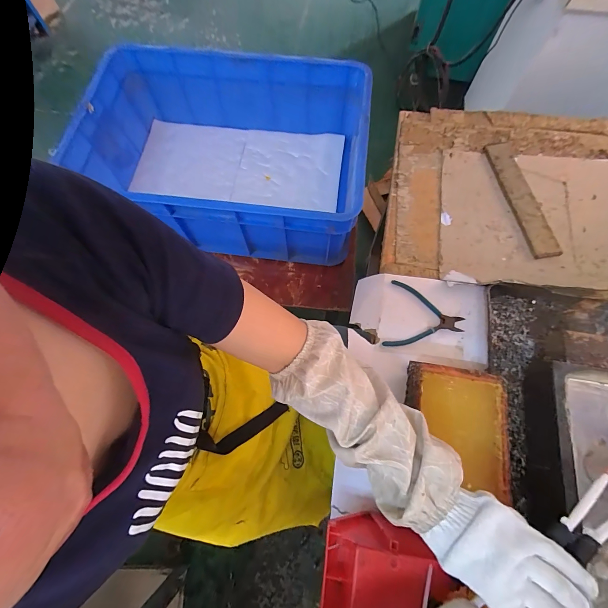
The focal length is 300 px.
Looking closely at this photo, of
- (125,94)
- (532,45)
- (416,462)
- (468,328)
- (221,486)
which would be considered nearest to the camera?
(416,462)

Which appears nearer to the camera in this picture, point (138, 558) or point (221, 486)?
point (221, 486)

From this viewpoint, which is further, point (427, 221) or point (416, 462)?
point (427, 221)

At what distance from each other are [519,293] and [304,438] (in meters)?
0.491

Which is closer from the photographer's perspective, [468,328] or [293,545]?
[468,328]

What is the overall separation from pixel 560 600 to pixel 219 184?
910 mm

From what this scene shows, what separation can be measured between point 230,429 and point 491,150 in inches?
32.02

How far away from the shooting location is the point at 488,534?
28.3 cm

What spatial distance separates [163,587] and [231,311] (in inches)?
44.01

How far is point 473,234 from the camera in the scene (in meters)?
0.640

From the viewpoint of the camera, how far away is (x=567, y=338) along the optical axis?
472 millimetres

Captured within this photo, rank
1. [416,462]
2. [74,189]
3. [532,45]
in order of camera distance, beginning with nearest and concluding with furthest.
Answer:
1. [74,189]
2. [416,462]
3. [532,45]

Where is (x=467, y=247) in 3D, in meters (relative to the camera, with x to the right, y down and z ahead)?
(0.341, -0.118, 0.633)

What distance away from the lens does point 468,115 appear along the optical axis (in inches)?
29.28

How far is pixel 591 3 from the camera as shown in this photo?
34.49 inches

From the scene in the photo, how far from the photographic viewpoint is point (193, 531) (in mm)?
470

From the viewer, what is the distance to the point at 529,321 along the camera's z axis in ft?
1.820

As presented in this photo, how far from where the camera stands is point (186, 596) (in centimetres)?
100.2

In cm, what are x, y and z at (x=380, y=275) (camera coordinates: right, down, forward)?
(14.9, -5.4, 59.2)

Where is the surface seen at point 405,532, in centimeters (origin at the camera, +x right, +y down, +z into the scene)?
(13.9, 31.4, 41.9)

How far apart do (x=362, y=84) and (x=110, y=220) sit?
73.6 centimetres

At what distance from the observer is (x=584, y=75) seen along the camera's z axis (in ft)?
3.640

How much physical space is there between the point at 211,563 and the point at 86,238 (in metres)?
1.304
